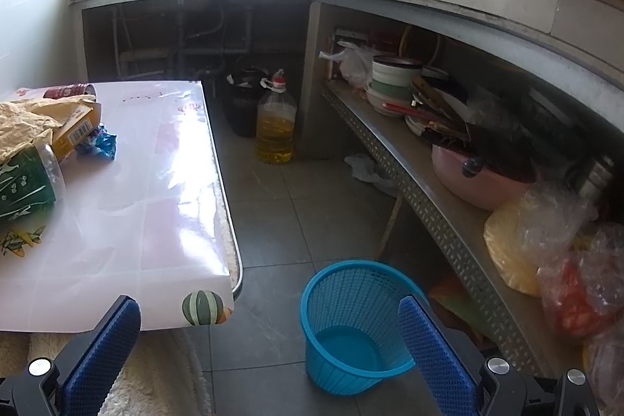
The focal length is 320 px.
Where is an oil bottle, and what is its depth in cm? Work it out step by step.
Position in the image: (278, 108)
Edges: (257, 115), (295, 118)
Size in the image = √((295 − 257)² + (118 − 115)²) = 38 px
Physical size ≈ 14.8 cm
Distance = focal length × physical size ÷ size in the image = 320 × 14.8 ÷ 38 = 124.6 cm
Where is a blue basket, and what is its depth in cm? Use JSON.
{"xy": [356, 347], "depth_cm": 68.4}
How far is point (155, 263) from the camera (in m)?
0.252
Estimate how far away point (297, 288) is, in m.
0.823
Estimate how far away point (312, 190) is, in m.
1.165
